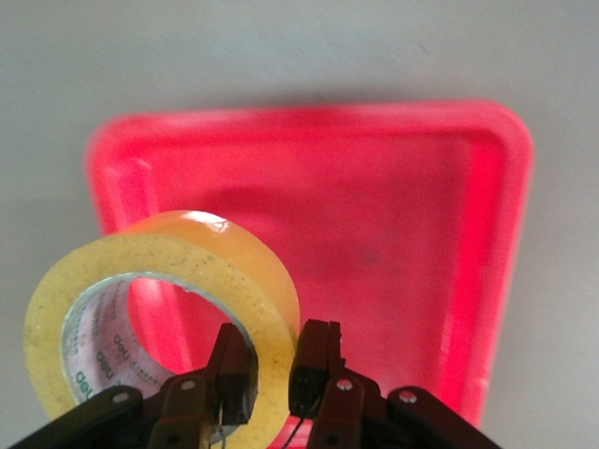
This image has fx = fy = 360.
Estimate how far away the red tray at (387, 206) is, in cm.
23.1
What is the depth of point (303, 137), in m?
0.23
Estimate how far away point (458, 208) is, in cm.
25.2
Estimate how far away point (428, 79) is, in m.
0.22
